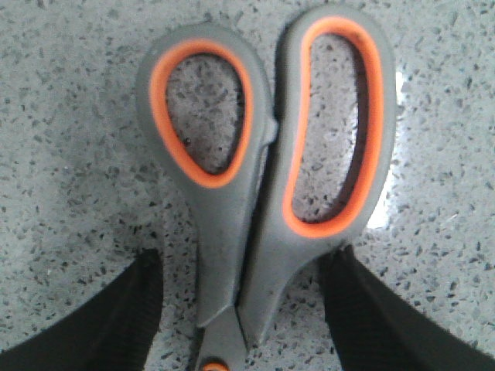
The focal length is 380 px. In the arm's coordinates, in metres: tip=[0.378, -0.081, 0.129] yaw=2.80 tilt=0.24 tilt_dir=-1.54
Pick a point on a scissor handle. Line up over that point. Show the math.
Scissor handle: at (286, 241)
Spot straight below the gripper: (247, 272)
Gap right in the image ~ 0.012 m
Gap up in the image ~ 0.011 m
Image right, in the arm's axes = (cos(yaw), sin(yaw)) = (cos(2.80), sin(2.80)) = (-0.942, 0.335)
Image up, in the arm's axes = (-sin(yaw), cos(yaw)) = (-0.335, -0.942)
Move = gap right * image right + gap up * image up = 0.012 * (-0.942, 0.335) + 0.011 * (-0.335, -0.942) = (-0.015, -0.006) m
New position = tip + move = (0.378, -0.081) + (-0.015, -0.006) = (0.363, -0.087) m
Length of the move = sqrt((-0.015)**2 + (-0.006)**2) = 0.016 m
Lined up already (within 0.02 m)? 0.016 < 0.02, so yes
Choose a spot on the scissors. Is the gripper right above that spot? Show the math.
Scissors: at (250, 255)
Spot straight below the gripper: (247, 272)
Gap right in the image ~ 0.000 m
Gap up in the image ~ 0.005 m
Image right, in the arm's axes = (cos(yaw), sin(yaw)) = (cos(2.80), sin(2.80)) = (-0.942, 0.335)
Image up, in the arm's axes = (-sin(yaw), cos(yaw)) = (-0.335, -0.942)
Move = gap right * image right + gap up * image up = 0.000 * (-0.942, 0.335) + 0.005 * (-0.335, -0.942) = (-0.002, -0.005) m
New position = tip + move = (0.378, -0.081) + (-0.002, -0.005) = (0.376, -0.086) m
Length of the move = sqrt((-0.002)**2 + (-0.005)**2) = 0.005 m
Lined up (within 0.02 m)? 0.005 < 0.02, so yes
